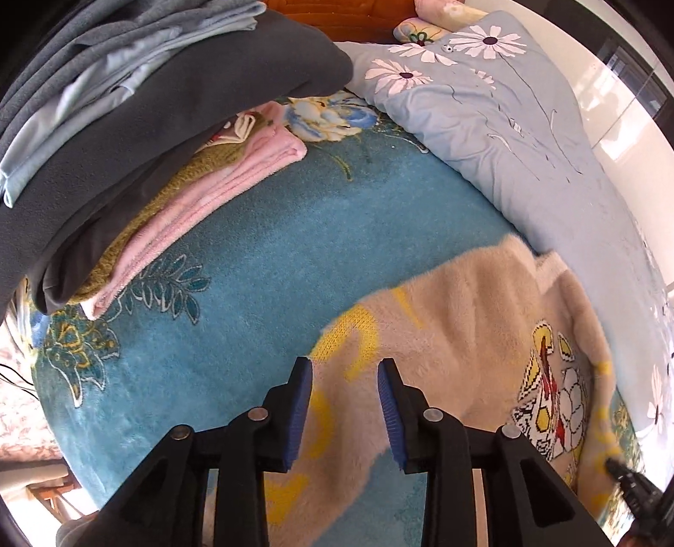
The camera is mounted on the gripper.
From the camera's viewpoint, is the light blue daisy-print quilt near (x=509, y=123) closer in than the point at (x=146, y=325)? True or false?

false

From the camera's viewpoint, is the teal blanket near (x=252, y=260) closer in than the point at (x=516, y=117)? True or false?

true

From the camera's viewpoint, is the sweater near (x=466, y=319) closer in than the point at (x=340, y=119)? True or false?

true

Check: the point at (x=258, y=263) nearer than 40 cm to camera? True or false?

true

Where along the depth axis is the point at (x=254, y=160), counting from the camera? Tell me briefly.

In this image, the depth of the point at (x=254, y=160) is roughly 10.5 in.

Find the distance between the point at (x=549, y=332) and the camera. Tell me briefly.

The range from the camera to the point at (x=549, y=332) is 9.8 in.

